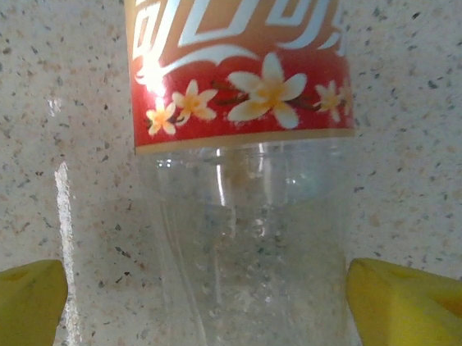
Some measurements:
Input: Report the horizontal and vertical correction that brings the gripper in line with the red flowered label located at (240, 79). Answer in inches. Positive means right and down.
Output: (0.3, -2.2)
